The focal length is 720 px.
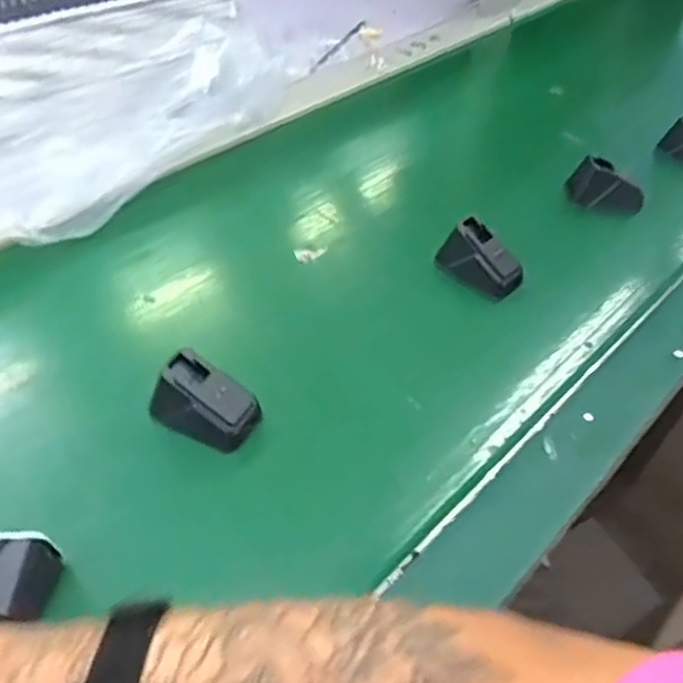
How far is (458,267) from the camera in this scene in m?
0.594

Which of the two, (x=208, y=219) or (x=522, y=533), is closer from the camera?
(x=522, y=533)

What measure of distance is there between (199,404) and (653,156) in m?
0.591

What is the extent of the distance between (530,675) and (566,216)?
0.883 m

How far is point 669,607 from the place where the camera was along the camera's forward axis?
115.3 centimetres

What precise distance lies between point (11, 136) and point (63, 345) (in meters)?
0.529

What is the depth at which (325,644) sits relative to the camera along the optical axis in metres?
0.260

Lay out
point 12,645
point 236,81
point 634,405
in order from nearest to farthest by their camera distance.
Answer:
point 12,645 → point 634,405 → point 236,81

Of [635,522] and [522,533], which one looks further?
[635,522]

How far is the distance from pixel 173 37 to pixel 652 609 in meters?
1.093

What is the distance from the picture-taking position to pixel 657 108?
77.7 cm

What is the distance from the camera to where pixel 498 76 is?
108.2 centimetres

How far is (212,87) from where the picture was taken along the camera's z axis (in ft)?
2.215

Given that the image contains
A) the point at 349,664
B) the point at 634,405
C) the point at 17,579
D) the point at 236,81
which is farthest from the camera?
the point at 236,81

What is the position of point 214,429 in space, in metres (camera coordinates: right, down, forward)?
(-0.081, 0.056, 0.459)

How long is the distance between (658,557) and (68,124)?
1.041 meters

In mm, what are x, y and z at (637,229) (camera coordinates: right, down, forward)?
(380, -144, 923)

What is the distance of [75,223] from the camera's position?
0.588 m

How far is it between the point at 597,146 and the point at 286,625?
0.794 meters

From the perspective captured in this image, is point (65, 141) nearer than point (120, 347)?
Yes

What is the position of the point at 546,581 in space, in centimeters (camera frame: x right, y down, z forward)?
(35.9, 42.0, 125.5)

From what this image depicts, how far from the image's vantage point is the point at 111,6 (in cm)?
65.3

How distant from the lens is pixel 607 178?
0.671m
